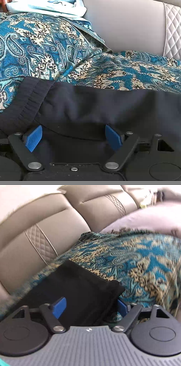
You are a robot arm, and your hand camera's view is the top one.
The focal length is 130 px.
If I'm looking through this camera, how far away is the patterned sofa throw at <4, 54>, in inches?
7.2 in

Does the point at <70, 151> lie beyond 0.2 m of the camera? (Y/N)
N

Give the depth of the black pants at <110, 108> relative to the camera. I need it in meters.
0.167 m

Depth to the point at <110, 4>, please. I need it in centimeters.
42.4 cm

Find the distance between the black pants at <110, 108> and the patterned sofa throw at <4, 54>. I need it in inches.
7.5 in

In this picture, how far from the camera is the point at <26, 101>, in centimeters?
16.0 cm

